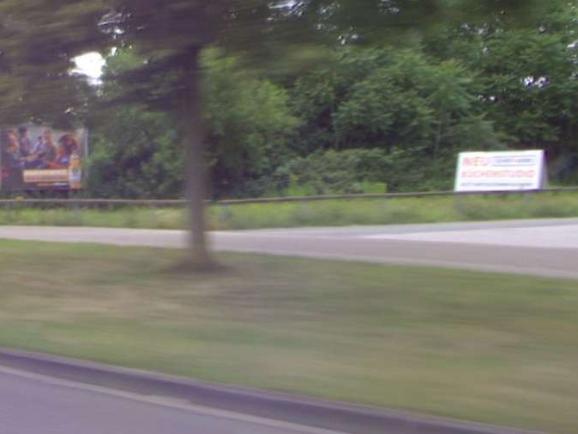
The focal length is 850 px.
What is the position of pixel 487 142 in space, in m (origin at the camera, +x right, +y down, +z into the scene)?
(8.19, -3.08, 38.80)

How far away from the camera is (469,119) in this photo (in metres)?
38.6

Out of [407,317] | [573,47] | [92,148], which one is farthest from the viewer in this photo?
[573,47]

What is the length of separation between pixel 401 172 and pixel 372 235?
1743cm

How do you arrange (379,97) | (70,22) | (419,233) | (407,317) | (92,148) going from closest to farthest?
(70,22) → (407,317) → (419,233) → (92,148) → (379,97)

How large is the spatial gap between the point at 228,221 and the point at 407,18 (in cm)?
1157

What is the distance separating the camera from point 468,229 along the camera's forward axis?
71.7 ft

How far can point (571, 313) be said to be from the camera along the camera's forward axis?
1079 cm

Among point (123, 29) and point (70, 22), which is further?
point (123, 29)

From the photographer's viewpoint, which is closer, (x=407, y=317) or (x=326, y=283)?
(x=407, y=317)

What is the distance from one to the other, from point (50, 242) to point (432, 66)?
94.7 ft

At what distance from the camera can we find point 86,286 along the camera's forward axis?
11620 mm

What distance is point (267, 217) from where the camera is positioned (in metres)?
23.1

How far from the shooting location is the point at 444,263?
1526 cm

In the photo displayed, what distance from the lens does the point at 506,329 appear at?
947cm

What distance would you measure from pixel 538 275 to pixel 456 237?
20.0ft

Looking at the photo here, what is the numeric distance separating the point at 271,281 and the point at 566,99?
1286 inches

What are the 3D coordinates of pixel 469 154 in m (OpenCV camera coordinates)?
(6.65, -2.35, 34.73)

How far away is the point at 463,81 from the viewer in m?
38.0

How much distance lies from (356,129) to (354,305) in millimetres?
30793

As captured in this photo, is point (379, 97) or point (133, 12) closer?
point (133, 12)

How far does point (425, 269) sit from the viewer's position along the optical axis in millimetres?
14112

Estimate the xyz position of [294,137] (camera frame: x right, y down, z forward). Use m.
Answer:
(0.15, -3.30, 37.70)
